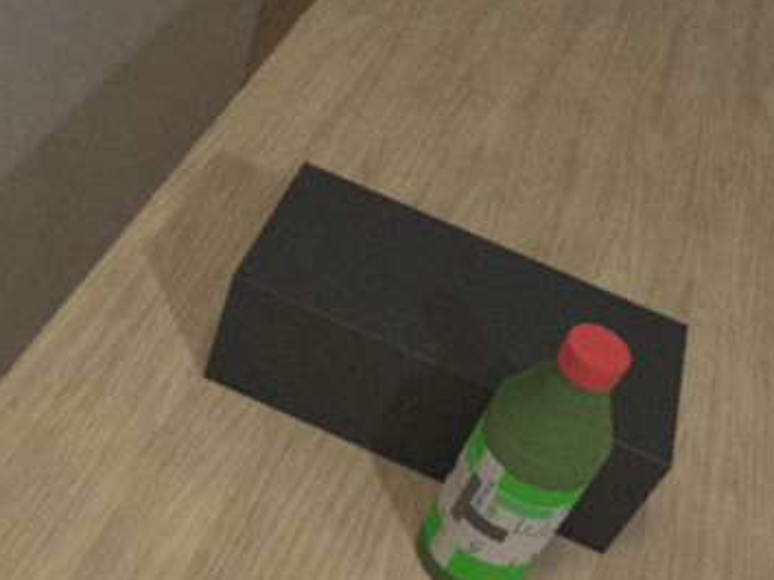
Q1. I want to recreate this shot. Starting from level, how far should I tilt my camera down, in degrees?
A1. 40 deg.

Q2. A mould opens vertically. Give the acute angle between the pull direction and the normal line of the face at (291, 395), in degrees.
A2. 90 deg.

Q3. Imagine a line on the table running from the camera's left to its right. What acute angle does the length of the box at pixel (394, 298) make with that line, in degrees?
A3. 16 deg.

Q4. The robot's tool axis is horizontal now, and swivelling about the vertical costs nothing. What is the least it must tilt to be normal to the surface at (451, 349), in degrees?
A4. 90 deg.

